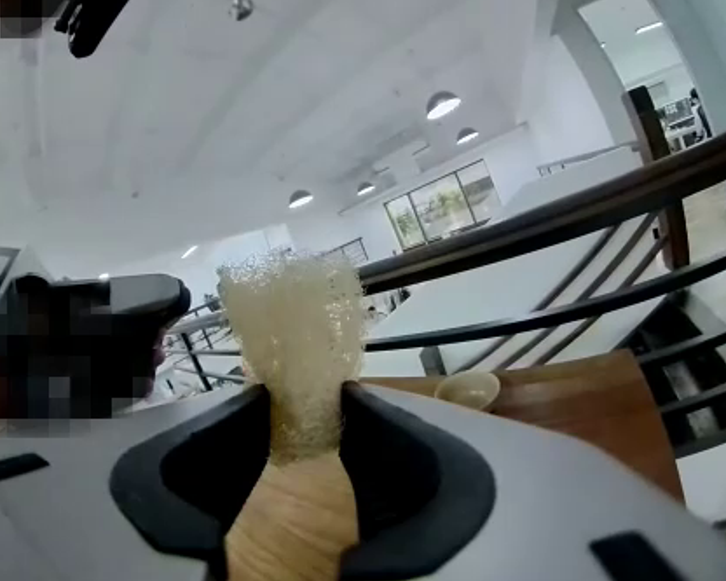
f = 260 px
Q1. How far is the sponge at 295,339 from where the picture was taken in cm? Answer in a sentence.
A1. The sponge at 295,339 appears at a camera distance of 11cm.

Q2. How far does point 74,135 lie from the point of view of this shot in cm? Answer in a sentence.
A2. Looking through the camera, point 74,135 is about 168cm away.

Q3. Could you estimate how far point 294,14 is from the camera in cm? Answer in a sentence.
A3. From where the picture was taken, point 294,14 is about 191cm away.

Q4. how much further is point 246,93 than point 510,274 from the cam
Use cm. Answer in a sentence.
A4. In this image, point 246,93 is behind point 510,274 by roughly 83cm.

Q5. Guess how far point 301,299 is from the lens. Use cm. Answer in a sentence.
A5. Point 301,299 is at a depth of 11cm.

Q6. is point 213,21 nearer to camera compared to point 346,323
A6. No

Q7. What's the distance between the sponge at 295,339 and point 346,323 in cm? Answer in a sentence.
A7. Measured point to point, the sponge at 295,339 and point 346,323 are 2cm apart.

